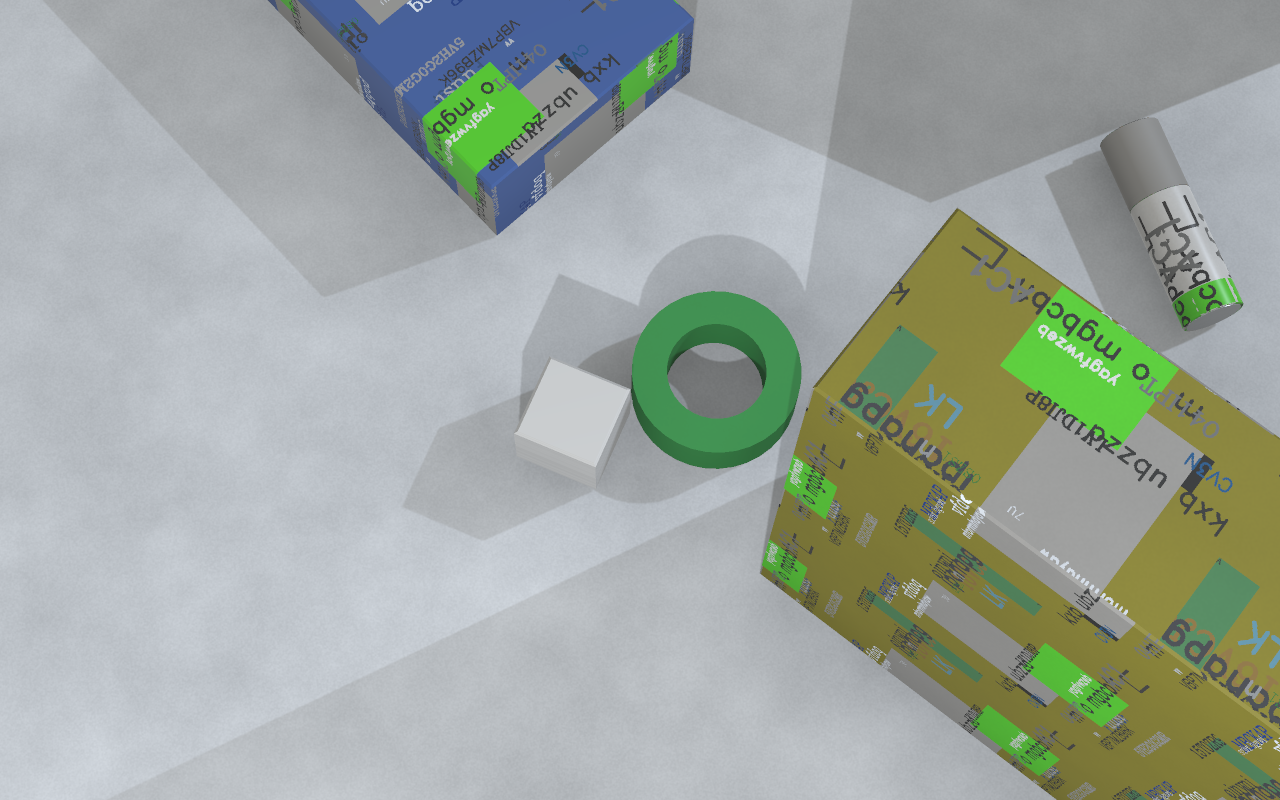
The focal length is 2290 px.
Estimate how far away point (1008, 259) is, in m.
0.557
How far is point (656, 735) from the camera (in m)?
0.719
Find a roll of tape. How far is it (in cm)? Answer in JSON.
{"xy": [735, 331], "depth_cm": 74.3}
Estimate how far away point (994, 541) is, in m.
0.549
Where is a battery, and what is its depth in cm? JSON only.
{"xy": [1171, 224], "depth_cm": 75.1}
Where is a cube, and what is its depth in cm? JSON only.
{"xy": [572, 422], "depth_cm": 72.0}
